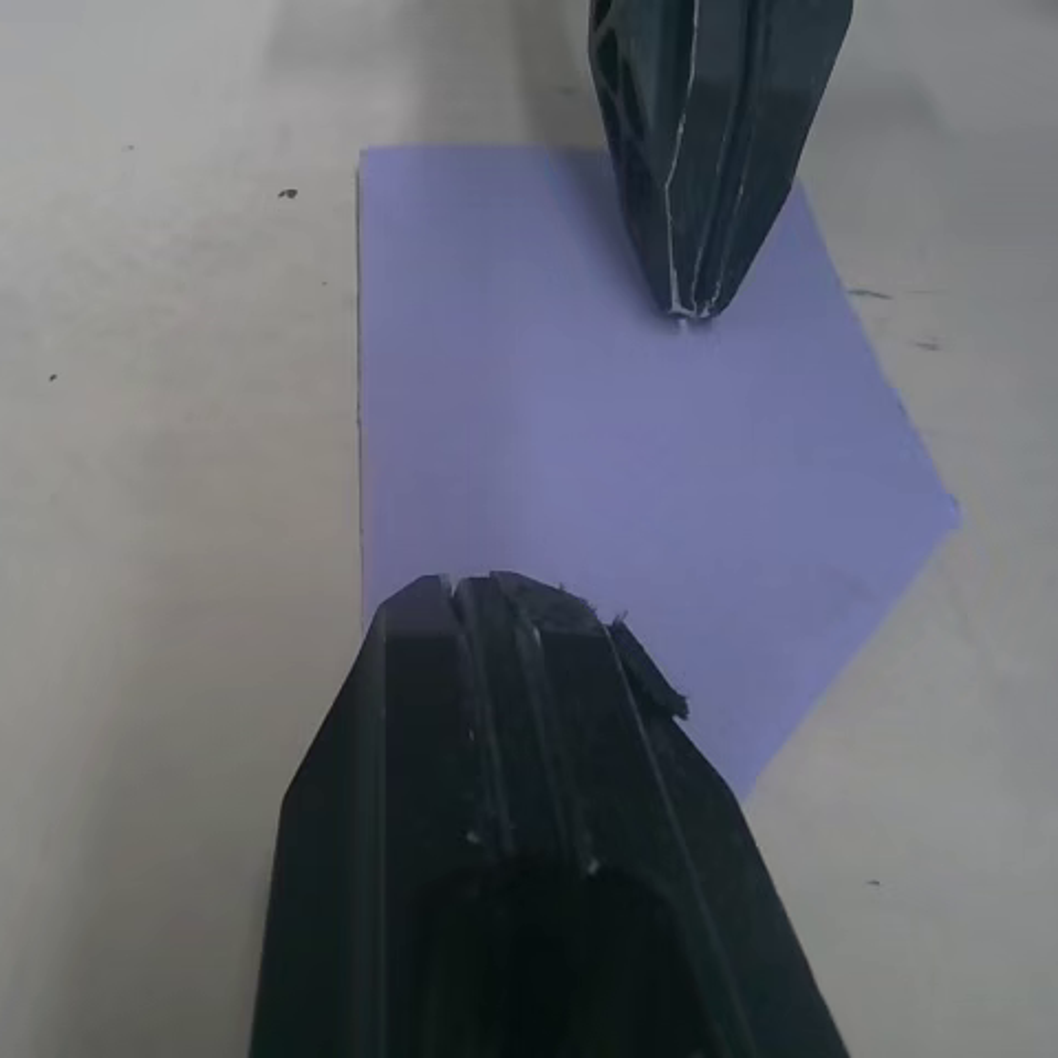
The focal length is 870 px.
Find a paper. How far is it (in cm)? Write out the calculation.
Position in the image: (724, 479)
Endpoints: (362, 471), (933, 471)
Size in the image = 933 − 362 = 571 px
Real size ≈ 6.8 cm
Depth = focal length × real size / size in the image = 870 × 6.8 / 571 = 10.4 cm
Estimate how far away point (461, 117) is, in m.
0.140
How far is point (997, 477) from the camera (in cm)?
10.1
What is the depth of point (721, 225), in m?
0.105
